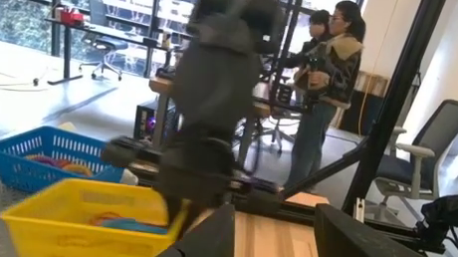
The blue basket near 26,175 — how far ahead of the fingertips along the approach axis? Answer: 28.6 cm from the fingertips.
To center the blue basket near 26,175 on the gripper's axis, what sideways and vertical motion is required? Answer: It's 30.1 cm left and 10.5 cm down in the gripper's frame.
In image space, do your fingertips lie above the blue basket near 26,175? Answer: No.
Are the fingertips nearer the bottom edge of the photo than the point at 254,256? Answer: No.
